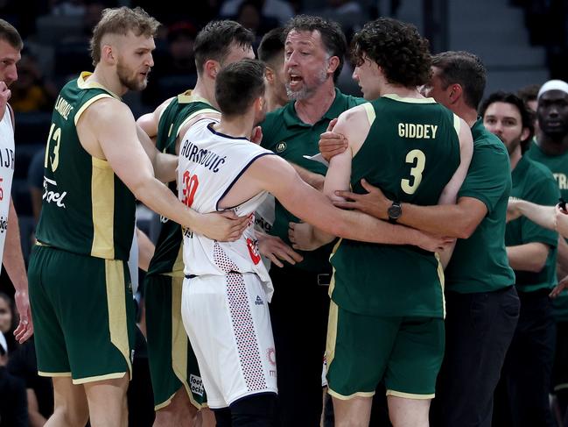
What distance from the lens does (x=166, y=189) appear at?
10234 mm

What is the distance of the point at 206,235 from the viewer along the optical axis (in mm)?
9992

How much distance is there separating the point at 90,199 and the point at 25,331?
1.51 meters

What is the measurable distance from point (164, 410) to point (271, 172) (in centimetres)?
221

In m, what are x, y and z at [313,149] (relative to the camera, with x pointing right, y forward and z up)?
(0.15, 11.40, 0.33)

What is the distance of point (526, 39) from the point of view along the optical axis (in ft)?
98.1

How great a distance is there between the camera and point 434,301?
9.87 meters

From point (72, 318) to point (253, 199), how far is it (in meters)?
1.09

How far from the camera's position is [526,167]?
14133 millimetres

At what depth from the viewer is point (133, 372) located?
46.8 feet

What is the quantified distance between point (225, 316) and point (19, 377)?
5804mm

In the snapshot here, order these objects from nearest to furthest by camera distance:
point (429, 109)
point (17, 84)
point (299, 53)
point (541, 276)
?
point (429, 109), point (299, 53), point (541, 276), point (17, 84)

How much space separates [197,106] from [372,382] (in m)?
2.09

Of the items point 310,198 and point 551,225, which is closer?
point 310,198

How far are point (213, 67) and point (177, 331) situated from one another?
4.66 feet

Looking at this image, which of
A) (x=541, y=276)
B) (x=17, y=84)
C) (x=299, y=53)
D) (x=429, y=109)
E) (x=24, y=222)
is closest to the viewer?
(x=429, y=109)

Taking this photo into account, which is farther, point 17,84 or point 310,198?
point 17,84

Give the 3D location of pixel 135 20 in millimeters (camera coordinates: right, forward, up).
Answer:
(-730, 10773, 945)

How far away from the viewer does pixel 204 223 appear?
392 inches

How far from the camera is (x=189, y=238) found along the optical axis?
10.3 metres

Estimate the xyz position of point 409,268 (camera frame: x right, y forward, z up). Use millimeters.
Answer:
(565, 9906, -249)

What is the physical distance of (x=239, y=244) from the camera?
10.1m

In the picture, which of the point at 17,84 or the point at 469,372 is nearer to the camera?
the point at 469,372
